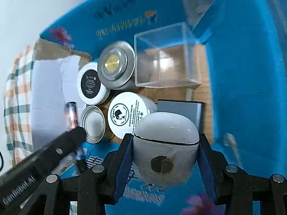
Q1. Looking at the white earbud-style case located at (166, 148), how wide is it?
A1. 4cm

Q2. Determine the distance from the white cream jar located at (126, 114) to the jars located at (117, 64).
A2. 7cm

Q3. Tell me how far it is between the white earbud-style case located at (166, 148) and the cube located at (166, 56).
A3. 18cm

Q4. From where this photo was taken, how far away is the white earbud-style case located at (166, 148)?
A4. 10cm

